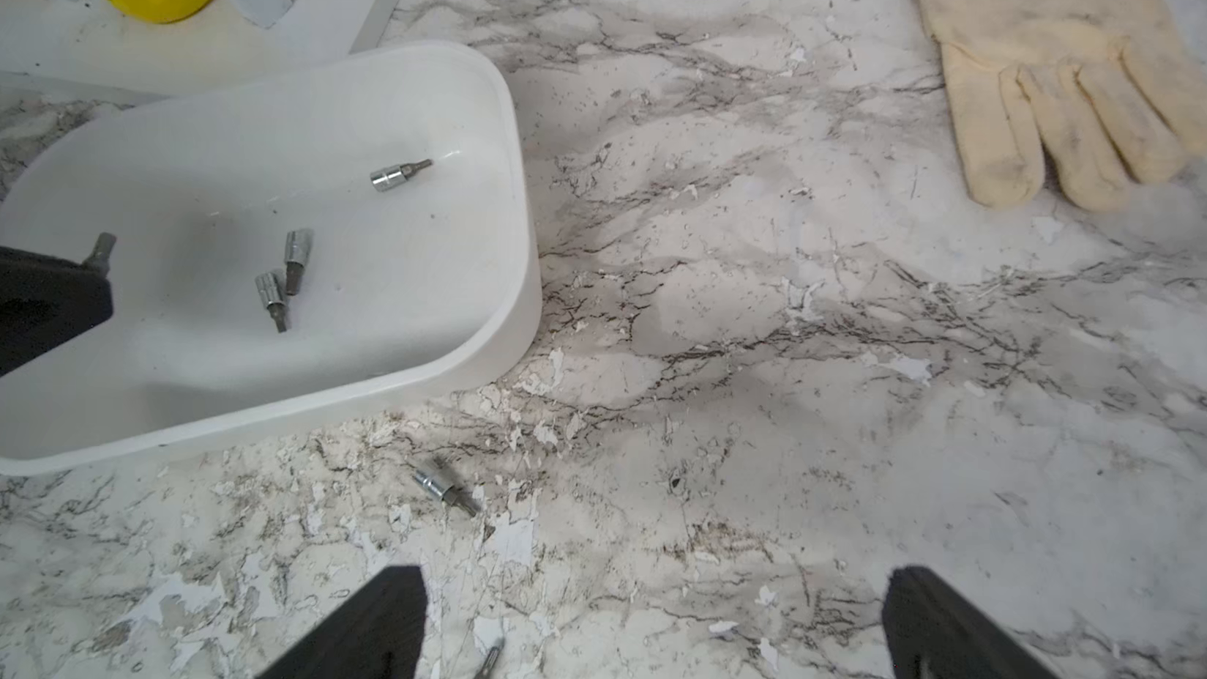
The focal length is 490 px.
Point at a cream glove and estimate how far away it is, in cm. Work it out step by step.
Location: (1070, 64)
Edges: (943, 64), (1163, 1)
Size in pixels = sqrt((1163 - 943)**2 + (64 - 1)**2) = 229 px
True size ~ 12.9 cm
Distance = focal length * true size / size in pixels = 490 * 12.9 / 229 = 27.6 cm
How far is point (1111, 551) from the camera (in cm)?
20.7
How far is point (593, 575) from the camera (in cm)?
22.0
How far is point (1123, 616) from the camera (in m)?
0.200
